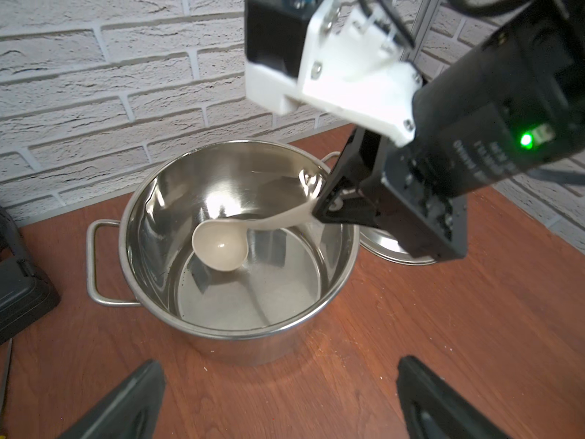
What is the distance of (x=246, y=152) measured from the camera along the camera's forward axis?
0.364m

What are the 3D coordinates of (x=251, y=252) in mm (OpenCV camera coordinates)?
(-73, 54, 424)

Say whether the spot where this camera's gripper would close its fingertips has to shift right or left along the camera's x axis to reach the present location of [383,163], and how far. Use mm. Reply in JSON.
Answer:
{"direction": "right", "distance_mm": 48}

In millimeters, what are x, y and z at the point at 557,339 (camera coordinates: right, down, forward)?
(417, 177, 401)

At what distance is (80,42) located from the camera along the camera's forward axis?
35.2 cm

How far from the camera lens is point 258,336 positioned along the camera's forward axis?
0.676ft

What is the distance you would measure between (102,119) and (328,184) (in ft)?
1.498

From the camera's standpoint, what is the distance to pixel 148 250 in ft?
0.958

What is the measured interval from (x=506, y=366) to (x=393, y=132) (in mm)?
431

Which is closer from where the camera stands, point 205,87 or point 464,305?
point 464,305

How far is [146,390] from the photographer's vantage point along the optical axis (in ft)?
0.257

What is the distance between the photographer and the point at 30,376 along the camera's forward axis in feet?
0.986

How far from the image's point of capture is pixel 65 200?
47.2 cm

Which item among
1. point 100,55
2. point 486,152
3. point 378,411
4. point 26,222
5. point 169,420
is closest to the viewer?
point 486,152

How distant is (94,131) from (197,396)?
17.51 inches

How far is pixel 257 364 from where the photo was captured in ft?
1.073

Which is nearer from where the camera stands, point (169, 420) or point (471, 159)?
point (471, 159)

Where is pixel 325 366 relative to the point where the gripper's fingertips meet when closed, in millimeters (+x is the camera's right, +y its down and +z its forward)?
(50, 140, 249)

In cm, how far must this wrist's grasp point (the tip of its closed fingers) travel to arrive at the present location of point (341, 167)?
11.1

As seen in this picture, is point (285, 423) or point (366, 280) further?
point (366, 280)

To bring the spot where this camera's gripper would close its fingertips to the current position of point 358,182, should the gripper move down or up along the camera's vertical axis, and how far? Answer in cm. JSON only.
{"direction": "up", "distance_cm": 7.4}

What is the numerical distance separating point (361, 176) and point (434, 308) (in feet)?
1.181

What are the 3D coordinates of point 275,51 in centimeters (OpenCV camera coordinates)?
(-0.8, -7.6, 12.1)

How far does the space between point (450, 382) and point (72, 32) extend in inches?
27.75

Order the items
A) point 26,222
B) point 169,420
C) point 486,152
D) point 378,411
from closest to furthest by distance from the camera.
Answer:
point 486,152 < point 169,420 < point 378,411 < point 26,222

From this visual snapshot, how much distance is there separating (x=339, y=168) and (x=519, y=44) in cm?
9.1

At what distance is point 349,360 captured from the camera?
350 mm
